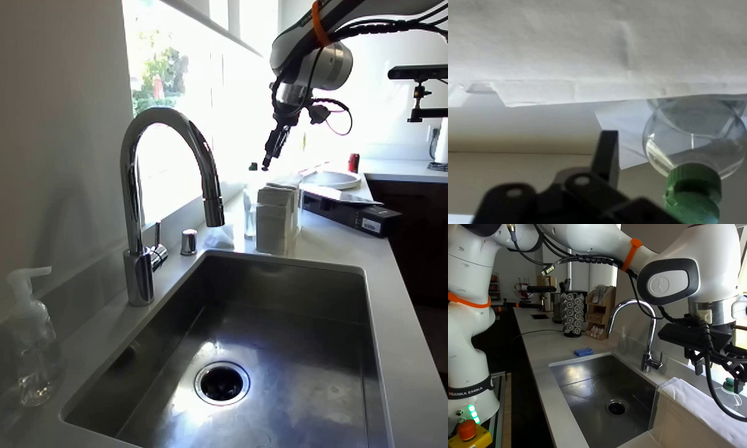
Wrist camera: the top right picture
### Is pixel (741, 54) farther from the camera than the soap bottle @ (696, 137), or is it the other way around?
The soap bottle @ (696, 137).

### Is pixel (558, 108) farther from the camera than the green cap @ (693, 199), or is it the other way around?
Pixel (558, 108).

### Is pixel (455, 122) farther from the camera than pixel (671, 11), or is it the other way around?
Pixel (455, 122).

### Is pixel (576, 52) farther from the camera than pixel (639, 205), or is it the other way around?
Pixel (576, 52).

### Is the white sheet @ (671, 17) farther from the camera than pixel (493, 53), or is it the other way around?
Pixel (493, 53).

